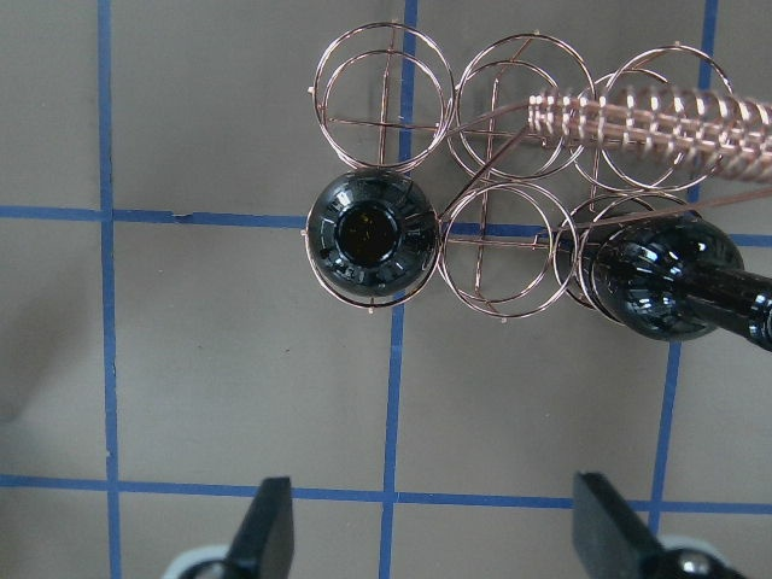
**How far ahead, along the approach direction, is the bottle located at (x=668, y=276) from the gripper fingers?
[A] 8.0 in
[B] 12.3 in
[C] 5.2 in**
C

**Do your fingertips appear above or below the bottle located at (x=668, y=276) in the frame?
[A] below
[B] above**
A

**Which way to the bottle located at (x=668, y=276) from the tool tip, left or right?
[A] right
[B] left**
A

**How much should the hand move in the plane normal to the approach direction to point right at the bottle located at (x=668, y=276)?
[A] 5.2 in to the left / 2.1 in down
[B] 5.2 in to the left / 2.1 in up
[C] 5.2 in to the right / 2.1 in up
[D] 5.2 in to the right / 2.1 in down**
C

